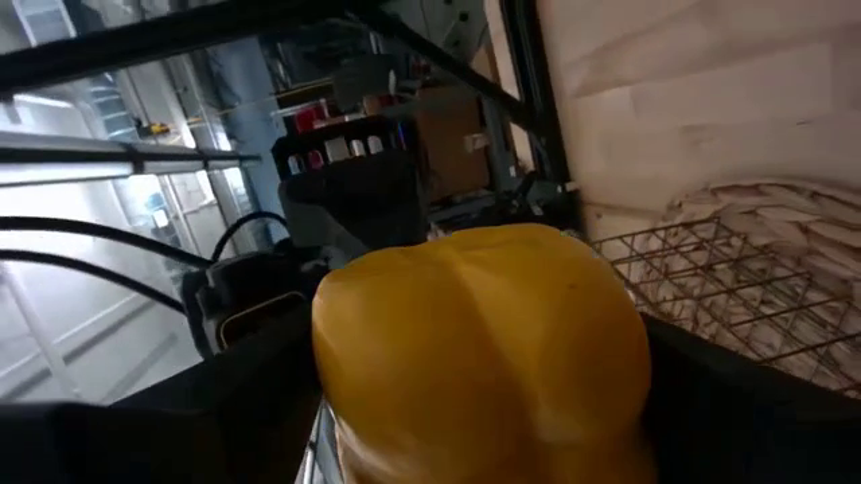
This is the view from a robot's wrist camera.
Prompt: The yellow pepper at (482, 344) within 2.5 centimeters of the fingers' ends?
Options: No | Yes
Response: No

